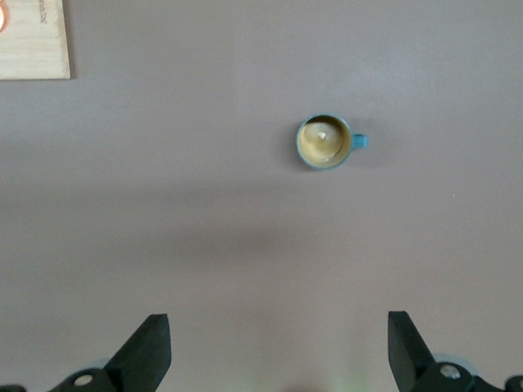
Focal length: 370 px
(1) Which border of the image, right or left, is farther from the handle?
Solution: left
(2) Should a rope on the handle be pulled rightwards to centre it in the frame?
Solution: no
